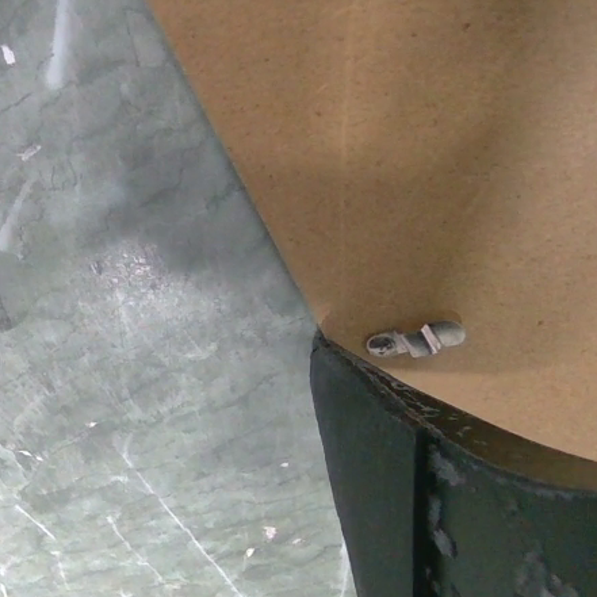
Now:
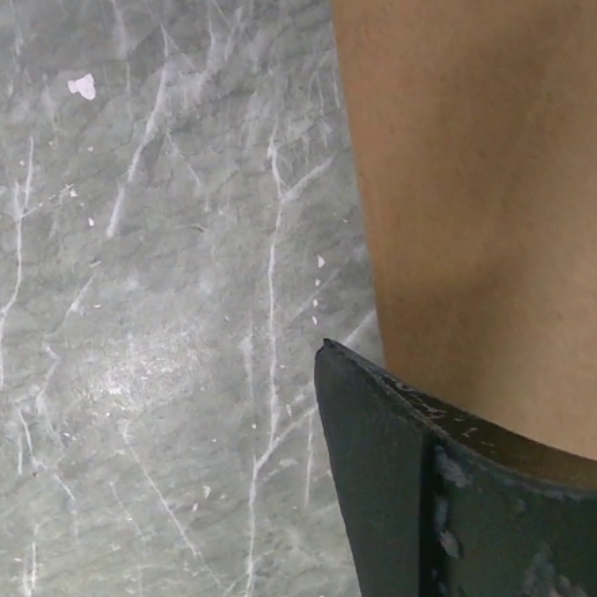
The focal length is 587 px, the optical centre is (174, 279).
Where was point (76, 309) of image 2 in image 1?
[6, 247]
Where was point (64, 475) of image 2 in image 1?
[31, 507]
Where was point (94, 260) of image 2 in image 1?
[26, 144]
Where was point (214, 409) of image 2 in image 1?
[286, 419]
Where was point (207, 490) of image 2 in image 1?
[271, 532]
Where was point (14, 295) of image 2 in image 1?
out of view
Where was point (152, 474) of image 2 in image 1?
[176, 509]
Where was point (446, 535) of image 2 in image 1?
on the gripper
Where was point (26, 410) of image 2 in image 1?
out of view
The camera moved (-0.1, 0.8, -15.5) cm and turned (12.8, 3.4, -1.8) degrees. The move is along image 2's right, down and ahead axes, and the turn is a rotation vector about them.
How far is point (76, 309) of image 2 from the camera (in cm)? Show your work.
In image 1: (6, 247)
Lens distortion: small
Corrected for the turn = (6, 247) rotated by (-12.8, -3.4, 1.8) degrees = (-36, 374)
Disparity in x = -36 - 76 = -112 px
Pixels from centre = -36 - 174 = -210 px
Depth = (focal length · move right - pixels from centre · move ahead) / disparity = (587 · (-0.1) - (-210) · (-15.5)) / (-112) = (-58.7 - 3255) / (-112) = -3313.7 / (-112) = 29.6 cm
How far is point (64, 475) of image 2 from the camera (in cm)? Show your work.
In image 1: (31, 507)
Lens distortion: small
Corrected for the turn = (31, 507) rotated by (-12.8, -3.4, 1.8) degrees = (-38, 675)
Disparity in y = 675 - 475 = 200 px
Pixels from centre = 675 - 279 = 396 px
Depth = (focal length · move down - pixels from centre · move ahead) / disparity = (587 · 0.8 - 396 · (-15.5)) / 200 = (469.6 - (-6138)) / 200 = 6607.6 / 200 = 33.0 cm
